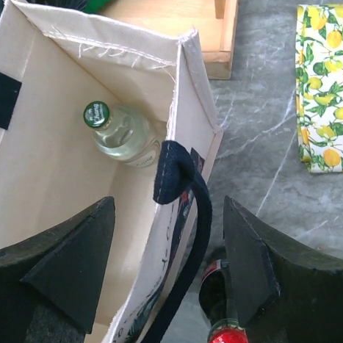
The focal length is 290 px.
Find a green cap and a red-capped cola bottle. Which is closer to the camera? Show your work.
Green cap: at (96, 114), depth ~ 27.4 cm
Red-capped cola bottle: at (228, 336), depth ~ 15.9 cm
Comparison: 15.9 < 27.4
Closer to the camera: red-capped cola bottle
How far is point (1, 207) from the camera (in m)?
0.236
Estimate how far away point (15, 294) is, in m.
0.060
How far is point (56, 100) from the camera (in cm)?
25.7
